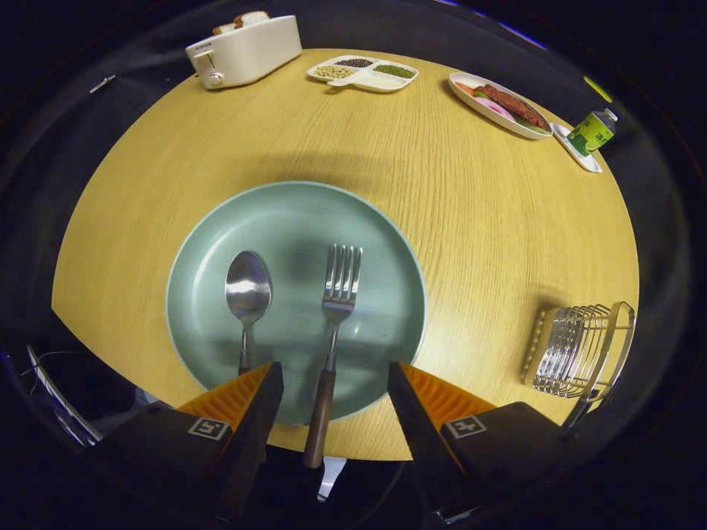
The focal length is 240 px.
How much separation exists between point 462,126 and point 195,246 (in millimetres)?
354

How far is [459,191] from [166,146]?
1.284ft

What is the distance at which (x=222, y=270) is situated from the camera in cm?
18.1

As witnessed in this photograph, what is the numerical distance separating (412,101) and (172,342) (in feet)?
1.40

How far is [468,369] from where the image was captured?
0.18 m

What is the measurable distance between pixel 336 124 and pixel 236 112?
15.3cm

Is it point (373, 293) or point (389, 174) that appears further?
point (389, 174)

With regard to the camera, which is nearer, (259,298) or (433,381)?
(433,381)

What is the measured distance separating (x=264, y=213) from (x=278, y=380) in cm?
15.0

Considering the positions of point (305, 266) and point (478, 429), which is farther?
point (305, 266)

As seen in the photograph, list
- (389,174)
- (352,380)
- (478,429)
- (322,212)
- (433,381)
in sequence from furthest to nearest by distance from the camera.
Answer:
1. (389,174)
2. (322,212)
3. (352,380)
4. (433,381)
5. (478,429)

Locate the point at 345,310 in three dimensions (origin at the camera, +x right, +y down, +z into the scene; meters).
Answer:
(-0.006, 0.039, 0.179)

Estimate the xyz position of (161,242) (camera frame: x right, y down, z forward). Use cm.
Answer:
(-19.6, -2.9, 19.0)

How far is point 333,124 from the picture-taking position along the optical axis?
0.24 m

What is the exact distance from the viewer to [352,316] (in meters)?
0.18

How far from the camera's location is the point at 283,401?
0.516 ft

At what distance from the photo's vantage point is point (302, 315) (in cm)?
17.9

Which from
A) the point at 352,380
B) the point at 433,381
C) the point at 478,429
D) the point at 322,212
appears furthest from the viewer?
the point at 322,212

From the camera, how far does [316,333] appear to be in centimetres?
17.6

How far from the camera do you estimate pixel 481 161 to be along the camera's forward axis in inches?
9.26

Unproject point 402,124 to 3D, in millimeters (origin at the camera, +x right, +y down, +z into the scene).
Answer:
(63, -199, 245)

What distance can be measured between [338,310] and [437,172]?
0.19 m

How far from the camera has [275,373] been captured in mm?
127
